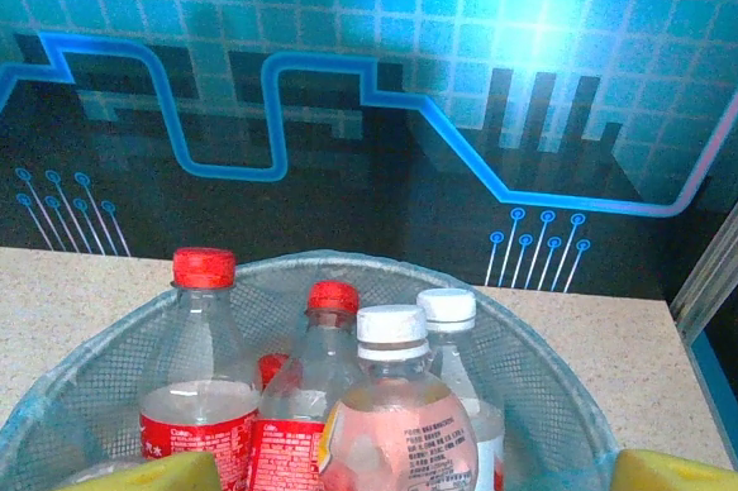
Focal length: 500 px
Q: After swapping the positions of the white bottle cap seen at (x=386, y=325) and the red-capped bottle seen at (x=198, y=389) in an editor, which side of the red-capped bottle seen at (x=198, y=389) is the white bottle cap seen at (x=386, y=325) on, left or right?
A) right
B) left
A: B
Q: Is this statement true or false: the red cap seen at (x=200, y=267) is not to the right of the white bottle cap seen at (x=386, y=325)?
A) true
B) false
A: A
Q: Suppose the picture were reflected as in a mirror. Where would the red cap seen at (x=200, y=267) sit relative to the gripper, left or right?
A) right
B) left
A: A
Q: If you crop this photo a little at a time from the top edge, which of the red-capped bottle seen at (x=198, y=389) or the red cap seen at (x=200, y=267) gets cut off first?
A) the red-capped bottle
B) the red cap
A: B
